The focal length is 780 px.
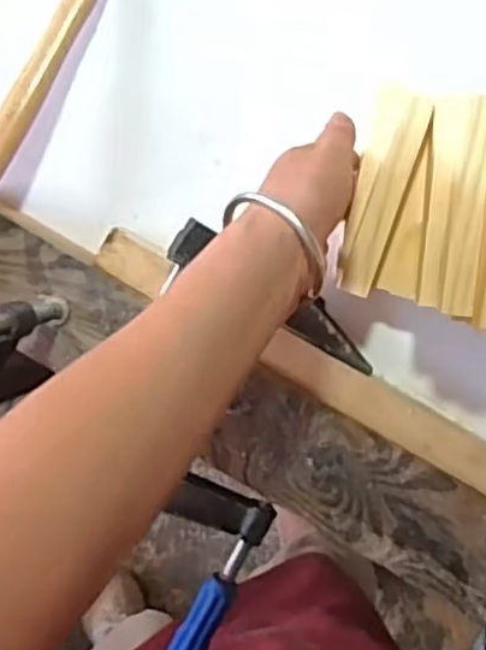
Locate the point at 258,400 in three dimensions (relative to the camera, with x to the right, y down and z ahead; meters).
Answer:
(0.012, 0.051, 0.556)

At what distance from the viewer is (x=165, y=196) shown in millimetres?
593

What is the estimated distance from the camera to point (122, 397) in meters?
0.329

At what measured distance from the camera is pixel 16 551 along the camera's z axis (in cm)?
29.7

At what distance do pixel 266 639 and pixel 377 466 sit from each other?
22.9 cm

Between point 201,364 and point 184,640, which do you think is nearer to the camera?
point 201,364

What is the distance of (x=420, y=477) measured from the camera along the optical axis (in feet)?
1.812

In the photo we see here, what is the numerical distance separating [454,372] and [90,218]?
29.9 cm

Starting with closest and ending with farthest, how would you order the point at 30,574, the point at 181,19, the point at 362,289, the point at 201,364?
the point at 30,574
the point at 201,364
the point at 362,289
the point at 181,19

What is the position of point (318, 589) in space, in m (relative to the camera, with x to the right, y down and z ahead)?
(0.076, 0.255, 0.790)

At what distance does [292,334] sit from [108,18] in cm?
27.3

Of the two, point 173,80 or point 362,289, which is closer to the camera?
point 362,289

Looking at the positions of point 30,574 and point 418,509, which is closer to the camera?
point 30,574

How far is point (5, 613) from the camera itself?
0.293m

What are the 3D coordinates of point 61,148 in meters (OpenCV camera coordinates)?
(-0.137, -0.136, 0.603)

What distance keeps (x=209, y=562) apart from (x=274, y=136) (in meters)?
0.977

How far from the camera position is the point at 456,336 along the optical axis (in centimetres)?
58.7

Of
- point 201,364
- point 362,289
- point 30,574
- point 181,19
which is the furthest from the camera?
point 181,19

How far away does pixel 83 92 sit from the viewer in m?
0.596

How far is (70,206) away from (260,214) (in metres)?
0.243

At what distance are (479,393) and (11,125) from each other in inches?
15.44

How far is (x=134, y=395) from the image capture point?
333 mm

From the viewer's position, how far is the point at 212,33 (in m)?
0.593
